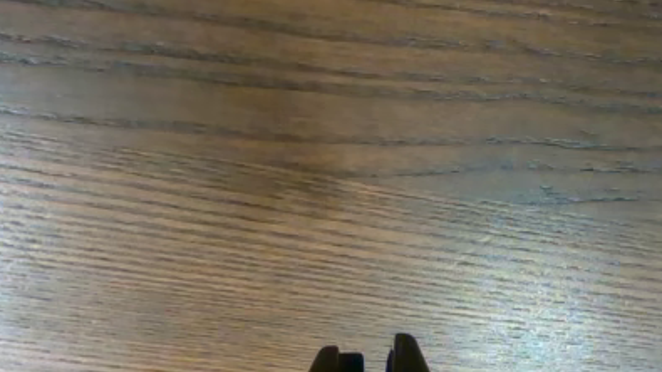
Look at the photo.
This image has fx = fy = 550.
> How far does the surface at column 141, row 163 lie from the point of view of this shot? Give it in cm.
10.8 cm
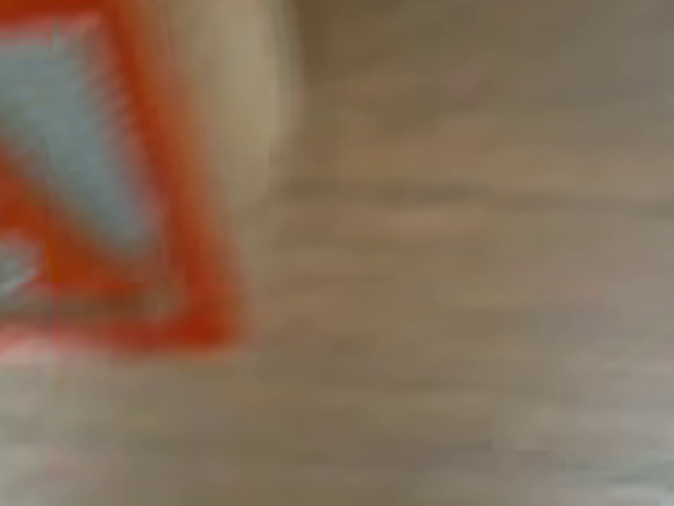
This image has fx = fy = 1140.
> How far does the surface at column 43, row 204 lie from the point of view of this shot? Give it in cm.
7.0 cm
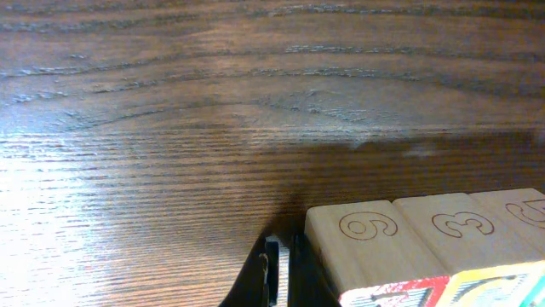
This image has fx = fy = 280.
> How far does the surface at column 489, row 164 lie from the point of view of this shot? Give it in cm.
9.4 cm
